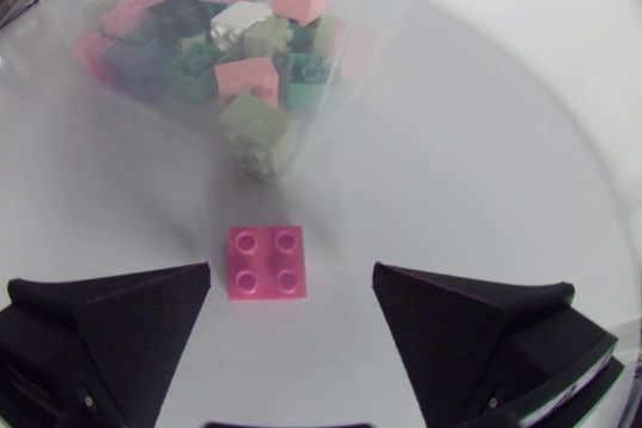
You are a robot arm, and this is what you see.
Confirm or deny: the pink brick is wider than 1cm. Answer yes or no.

yes

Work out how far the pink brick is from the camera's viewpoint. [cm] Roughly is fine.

11cm

